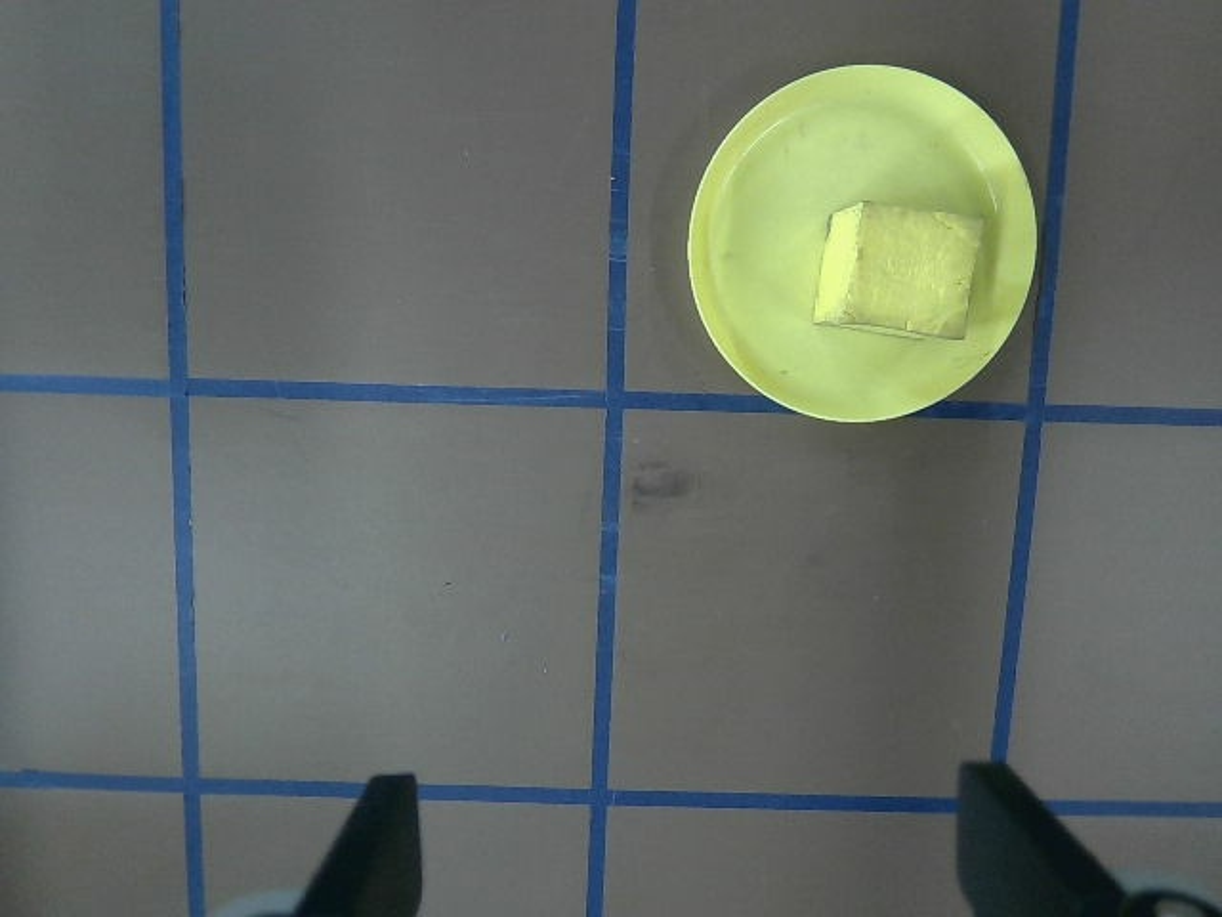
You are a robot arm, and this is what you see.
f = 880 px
Hey, how wide's the yellow plate?
=> about 184 mm
Estimate the camera's range to the yellow plate.
=> about 474 mm
